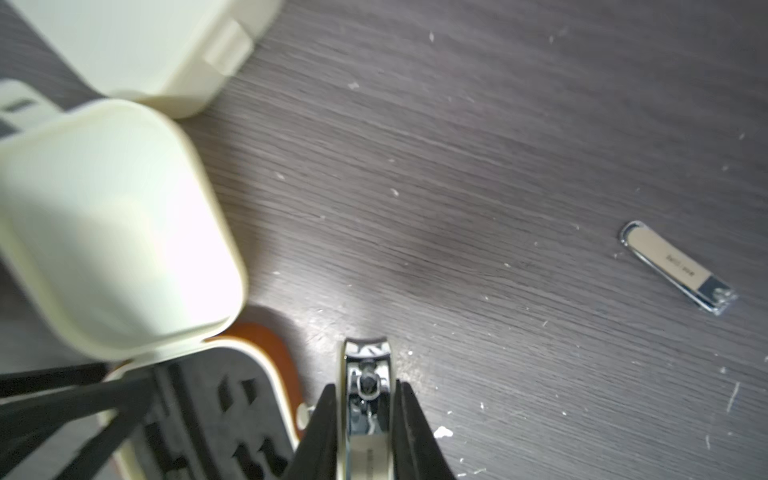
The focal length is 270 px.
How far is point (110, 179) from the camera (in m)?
0.128
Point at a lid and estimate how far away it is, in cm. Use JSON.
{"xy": [121, 255], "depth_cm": 13.9}
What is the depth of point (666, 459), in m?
0.150
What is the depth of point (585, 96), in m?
0.129
